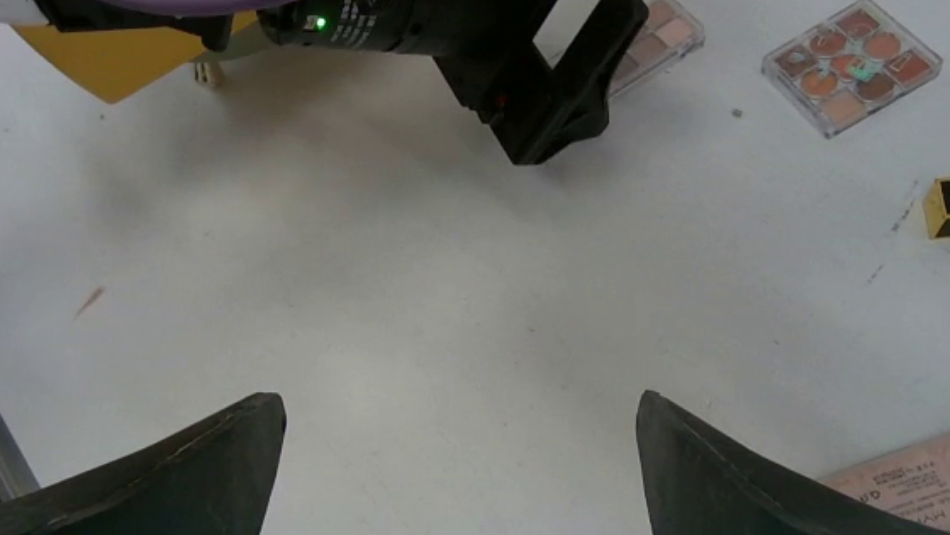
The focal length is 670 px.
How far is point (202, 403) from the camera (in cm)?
43.8
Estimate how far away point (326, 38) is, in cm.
26.9
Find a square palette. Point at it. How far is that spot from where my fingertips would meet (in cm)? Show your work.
Where the fingertips would meet: pixel (459, 412), depth ≈ 14.9 cm
Square palette: pixel (843, 72), depth ≈ 38.3 cm
Forward = object depth - fingertip depth = 38.3 - 14.9 = 23.4 cm
Right of the fingertips ≈ 21.4 cm
Down from the fingertips ≈ -17.1 cm
Straight-line distance = √(forward² + right² + down²) = √(23.4² + 21.4² + (-17.1)²) = 36.0 cm
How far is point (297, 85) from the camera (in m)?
0.524
